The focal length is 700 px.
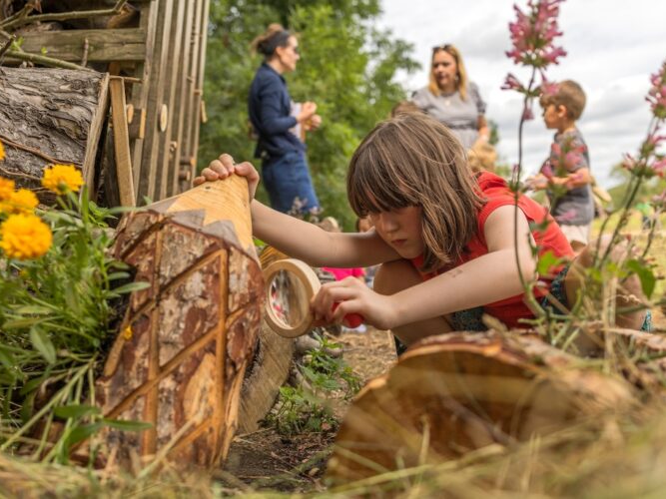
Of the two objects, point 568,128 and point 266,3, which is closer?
point 568,128

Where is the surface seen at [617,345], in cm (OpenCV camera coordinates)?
(55, 19, 136)

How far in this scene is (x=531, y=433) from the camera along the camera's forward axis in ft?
3.67

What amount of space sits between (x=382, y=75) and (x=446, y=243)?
34.2 ft

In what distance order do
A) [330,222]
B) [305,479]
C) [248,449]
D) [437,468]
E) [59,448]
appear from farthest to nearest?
[330,222], [248,449], [305,479], [59,448], [437,468]

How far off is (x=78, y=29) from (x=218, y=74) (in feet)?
16.1

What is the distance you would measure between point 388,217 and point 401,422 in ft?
3.05

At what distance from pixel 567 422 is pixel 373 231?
131cm

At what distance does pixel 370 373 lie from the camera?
3.39m

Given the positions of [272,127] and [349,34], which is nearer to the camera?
[272,127]

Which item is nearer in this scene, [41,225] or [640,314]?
[41,225]

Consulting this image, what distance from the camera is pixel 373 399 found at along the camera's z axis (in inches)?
48.8

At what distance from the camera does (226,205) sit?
171 cm

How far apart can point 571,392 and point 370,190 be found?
1085 millimetres

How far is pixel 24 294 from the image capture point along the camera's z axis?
139 centimetres

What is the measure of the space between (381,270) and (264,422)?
25.8 inches

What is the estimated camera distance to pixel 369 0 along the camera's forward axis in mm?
12503

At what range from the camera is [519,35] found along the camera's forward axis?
134cm

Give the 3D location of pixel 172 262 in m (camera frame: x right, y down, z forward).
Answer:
(-0.35, 0.03, 1.49)

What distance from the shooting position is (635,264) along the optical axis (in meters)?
1.29

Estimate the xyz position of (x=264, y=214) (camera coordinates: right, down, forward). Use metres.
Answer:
(-0.22, -0.11, 2.20)

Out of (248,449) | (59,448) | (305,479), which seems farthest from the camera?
(248,449)

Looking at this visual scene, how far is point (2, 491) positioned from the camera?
1.12 m
